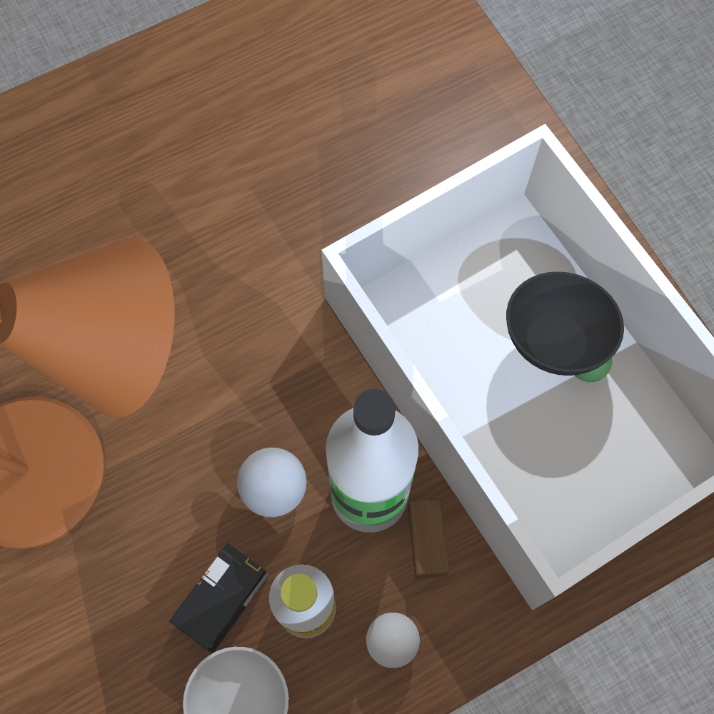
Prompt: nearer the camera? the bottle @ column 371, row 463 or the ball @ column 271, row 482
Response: bottle

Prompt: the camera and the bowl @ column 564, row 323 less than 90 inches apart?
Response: Yes

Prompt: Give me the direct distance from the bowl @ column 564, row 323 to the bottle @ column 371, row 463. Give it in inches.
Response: 13.0

